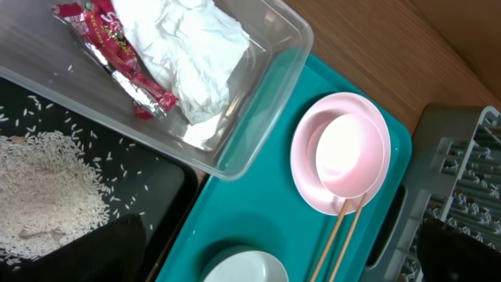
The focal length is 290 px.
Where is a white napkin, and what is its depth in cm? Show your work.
Position in the image: (188, 40)
Edges: (144, 62), (213, 4)
Size in pixels = √((213 - 144)² + (62 - 4)²) = 90 px
True size ≈ 10.1 cm
Depth = focal length × true size / size in pixels = 290 × 10.1 / 90 = 32.5 cm
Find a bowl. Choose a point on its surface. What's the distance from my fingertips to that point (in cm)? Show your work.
Where the fingertips would meet: pixel (280, 229), depth ≈ 9.5 cm
Bowl: pixel (245, 266), depth ≈ 38.7 cm
Forward = object depth - fingertip depth = 38.7 - 9.5 = 29.2 cm
Right of the fingertips ≈ -5.0 cm
Down from the fingertips ≈ 15.5 cm
Total distance = √(forward² + right² + down²) = √(29.2² + (-5.0)² + 15.5²) = 33.4 cm
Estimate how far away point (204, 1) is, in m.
0.323
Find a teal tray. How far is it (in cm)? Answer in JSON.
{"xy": [251, 211], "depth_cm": 39.6}
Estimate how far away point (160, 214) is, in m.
0.345
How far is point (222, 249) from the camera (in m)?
0.381
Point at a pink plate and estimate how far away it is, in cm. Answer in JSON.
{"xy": [341, 104], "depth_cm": 43.4}
